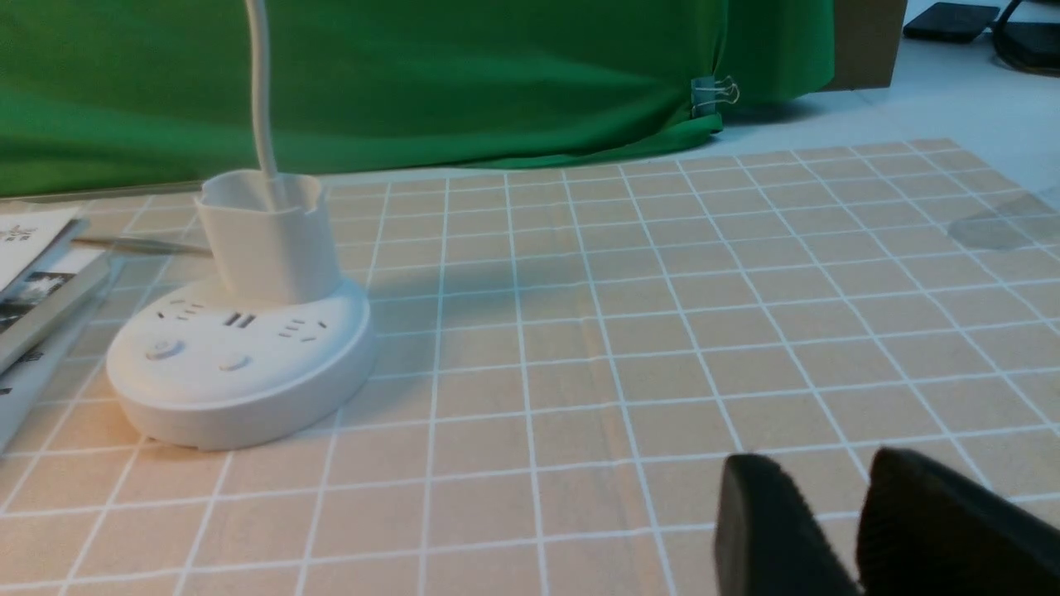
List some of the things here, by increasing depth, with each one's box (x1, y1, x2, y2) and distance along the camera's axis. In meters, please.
- white round lamp base: [106, 277, 376, 450]; 0.365 m
- magazine: [0, 248, 109, 371]; 0.416 m
- green cloth: [0, 0, 729, 196]; 0.596 m
- cardboard box: [823, 0, 907, 90]; 0.726 m
- black electronic device: [992, 0, 1060, 77]; 0.808 m

